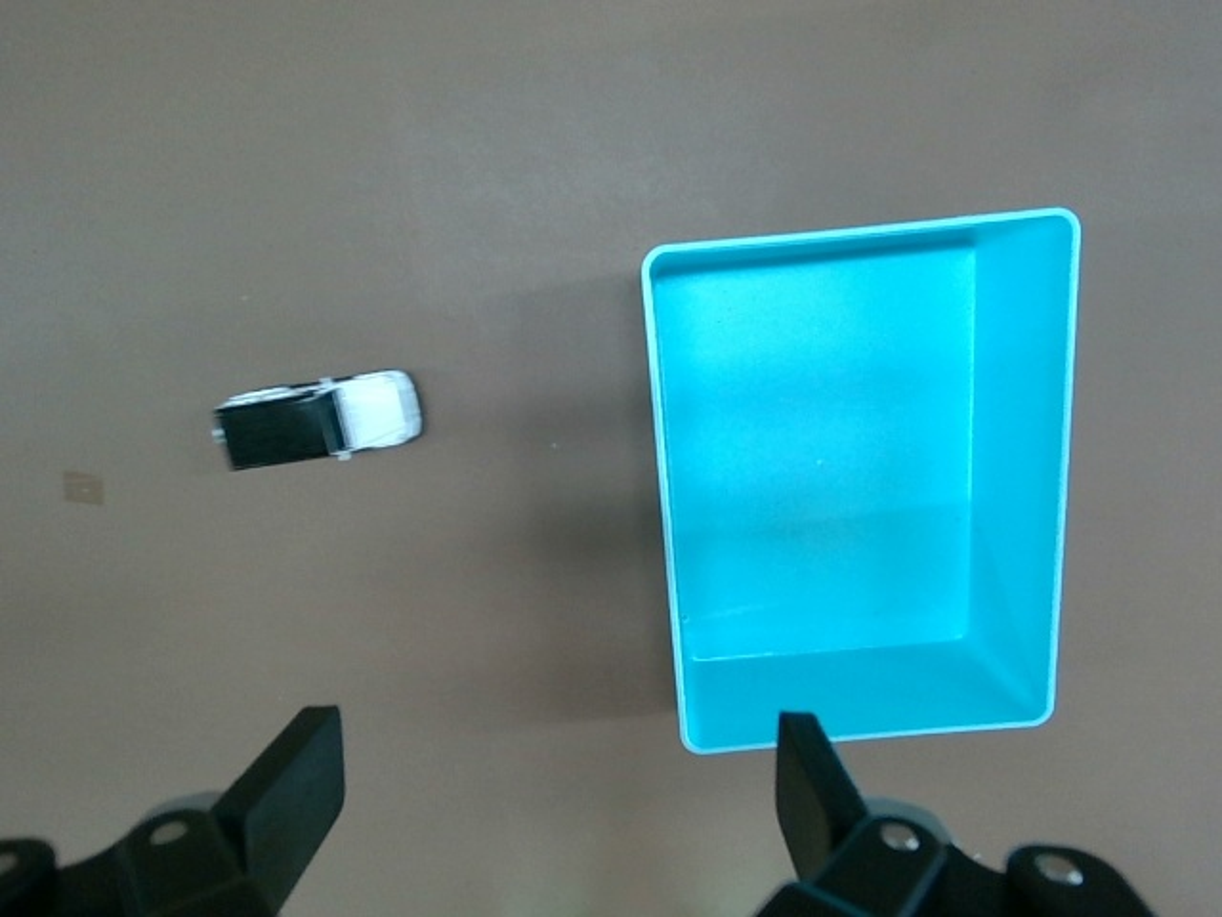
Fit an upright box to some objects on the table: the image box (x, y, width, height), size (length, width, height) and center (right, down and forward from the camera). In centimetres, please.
1. white toy car: [214, 371, 208, 99], [11.6, 4.9, 6.6], [-19.2, -2.9, 49.9] cm

